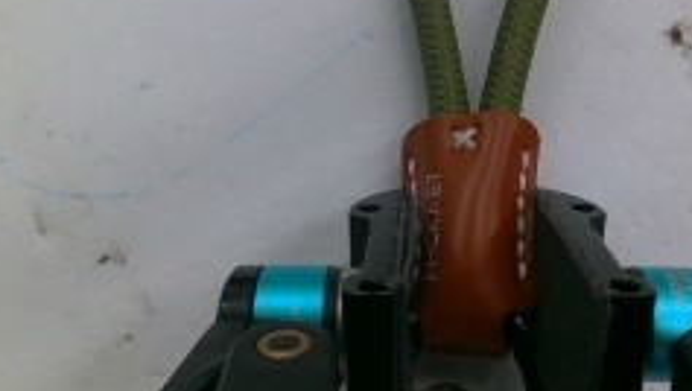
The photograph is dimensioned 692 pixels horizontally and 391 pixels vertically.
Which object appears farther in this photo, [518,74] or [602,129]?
[602,129]

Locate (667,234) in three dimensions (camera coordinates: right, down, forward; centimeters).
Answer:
(5.8, 0.7, 10.9)

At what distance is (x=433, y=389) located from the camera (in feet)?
0.29

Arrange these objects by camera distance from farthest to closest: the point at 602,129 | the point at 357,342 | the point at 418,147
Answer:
the point at 602,129 → the point at 418,147 → the point at 357,342

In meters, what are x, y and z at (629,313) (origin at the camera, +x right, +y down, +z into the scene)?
(0.031, 0.013, 0.067)

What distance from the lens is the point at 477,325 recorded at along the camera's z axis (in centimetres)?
8.6

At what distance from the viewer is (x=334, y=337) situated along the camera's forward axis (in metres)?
0.08

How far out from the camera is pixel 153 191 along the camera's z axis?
0.12 meters

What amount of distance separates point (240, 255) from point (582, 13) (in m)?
0.08

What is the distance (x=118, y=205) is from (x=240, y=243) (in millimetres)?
24

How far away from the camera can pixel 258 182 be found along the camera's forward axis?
0.12 meters

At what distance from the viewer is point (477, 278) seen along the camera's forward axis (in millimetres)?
86

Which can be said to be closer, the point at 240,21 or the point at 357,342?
the point at 357,342

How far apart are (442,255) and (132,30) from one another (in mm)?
78

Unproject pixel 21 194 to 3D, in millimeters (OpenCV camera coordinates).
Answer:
(-59, 0, 123)

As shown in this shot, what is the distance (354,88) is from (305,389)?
0.228 ft

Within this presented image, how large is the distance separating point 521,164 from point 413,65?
39 millimetres

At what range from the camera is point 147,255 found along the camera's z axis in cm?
11.9

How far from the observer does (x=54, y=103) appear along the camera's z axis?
4.95 inches

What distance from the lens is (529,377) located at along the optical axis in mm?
86

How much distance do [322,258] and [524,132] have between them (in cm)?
4.4

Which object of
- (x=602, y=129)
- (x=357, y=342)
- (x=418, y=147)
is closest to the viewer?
(x=357, y=342)
